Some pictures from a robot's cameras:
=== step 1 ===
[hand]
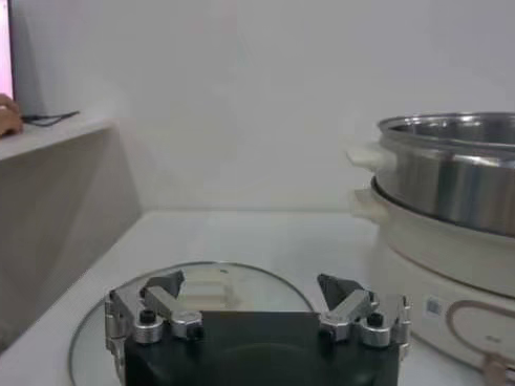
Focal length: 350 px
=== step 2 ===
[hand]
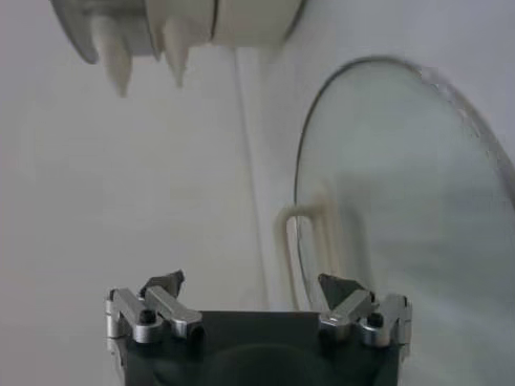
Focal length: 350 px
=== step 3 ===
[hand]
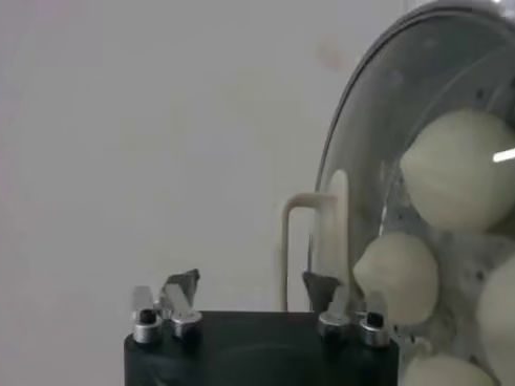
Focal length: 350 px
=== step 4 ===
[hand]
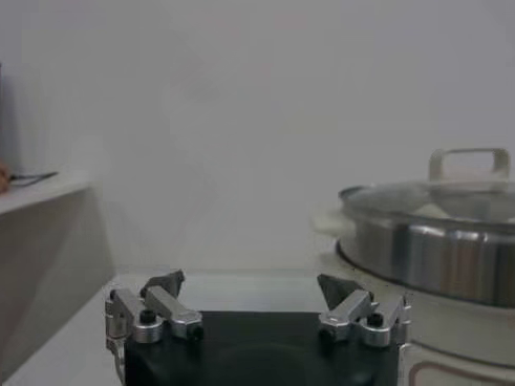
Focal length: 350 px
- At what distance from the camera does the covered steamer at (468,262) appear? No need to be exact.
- The distance from the camera to the covered steamer at (468,262) is 31cm.
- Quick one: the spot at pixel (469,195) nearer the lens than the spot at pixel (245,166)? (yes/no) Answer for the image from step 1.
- yes
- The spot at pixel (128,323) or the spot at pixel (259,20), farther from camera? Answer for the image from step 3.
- Measured from the camera, the farther of the spot at pixel (128,323) and the spot at pixel (259,20) is the spot at pixel (259,20).
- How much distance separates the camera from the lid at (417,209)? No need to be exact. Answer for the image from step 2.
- Seen from the camera, the lid at (417,209) lies at a depth of 22cm.
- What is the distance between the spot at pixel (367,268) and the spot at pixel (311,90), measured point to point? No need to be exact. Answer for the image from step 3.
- The spot at pixel (367,268) and the spot at pixel (311,90) are 35cm apart.
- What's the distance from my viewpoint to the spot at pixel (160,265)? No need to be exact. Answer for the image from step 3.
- The z-distance from the camera to the spot at pixel (160,265) is 50cm.
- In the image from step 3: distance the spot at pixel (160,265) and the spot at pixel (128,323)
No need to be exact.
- The 3D distance between the spot at pixel (160,265) and the spot at pixel (128,323) comes to 9cm.
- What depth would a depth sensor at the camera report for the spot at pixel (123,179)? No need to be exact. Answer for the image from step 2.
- Relative to the camera, the spot at pixel (123,179) sits at a depth of 60cm.
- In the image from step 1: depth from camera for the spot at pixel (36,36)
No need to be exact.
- The distance between the camera and the spot at pixel (36,36) comes out to 69cm.
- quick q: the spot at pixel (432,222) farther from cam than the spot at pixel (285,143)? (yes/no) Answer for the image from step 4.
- no
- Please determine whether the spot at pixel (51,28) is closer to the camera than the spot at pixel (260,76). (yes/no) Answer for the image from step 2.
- no
